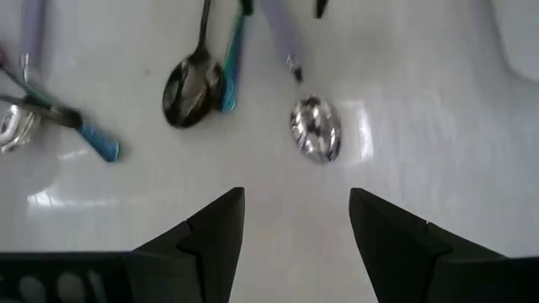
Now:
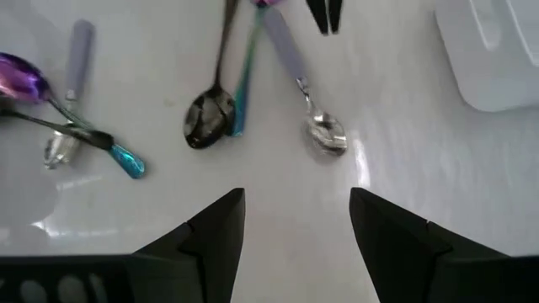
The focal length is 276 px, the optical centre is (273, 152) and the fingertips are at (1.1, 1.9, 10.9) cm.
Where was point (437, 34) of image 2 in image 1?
out of view
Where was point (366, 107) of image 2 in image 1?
[369, 76]
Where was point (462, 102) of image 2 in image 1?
[503, 64]
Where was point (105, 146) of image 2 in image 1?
[73, 124]
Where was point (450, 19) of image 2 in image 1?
out of view
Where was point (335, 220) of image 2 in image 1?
[334, 212]
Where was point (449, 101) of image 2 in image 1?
[484, 62]
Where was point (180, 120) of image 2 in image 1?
[159, 92]
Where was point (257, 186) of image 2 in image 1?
[248, 173]
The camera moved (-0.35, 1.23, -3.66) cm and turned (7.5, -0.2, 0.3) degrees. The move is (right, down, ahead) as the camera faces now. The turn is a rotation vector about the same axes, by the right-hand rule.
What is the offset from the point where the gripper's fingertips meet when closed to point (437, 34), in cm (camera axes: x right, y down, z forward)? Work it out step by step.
In image 1: out of view, so can't triangulate
Depth ~ 25.4 cm
Right of the camera ~ 15.3 cm
Down from the camera ~ -11.0 cm
Offset = (right, down, depth) - fingertips = (15.3, -11.0, 25.4) - (1.1, 1.9, 10.9) = (14.2, -12.9, 14.5) cm
Between the fingers? no
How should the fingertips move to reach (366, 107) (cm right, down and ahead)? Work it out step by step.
In image 1: (369, 76)
Lens distortion: small
With the camera's turn undone = (369, 76) rotated by (-7.5, 0.2, -0.3) degrees = (367, 113)
Disparity in y = 113 - 107 = 6 px, too small to triangulate
Depth ~ 25.0 cm
Right of the camera = (x - centre x) * depth / focal length = (366 - 273) * 25.0 / 276 = 8.4 cm
Down from the camera = (y - centre y) * depth / focal length = (107 - 152) * 25.0 / 276 = -4.1 cm
Offset = (right, down, depth) - fingertips = (8.4, -4.1, 25.0) - (1.1, 1.9, 10.9) = (7.3, -6.0, 14.1) cm
Between the fingers? no
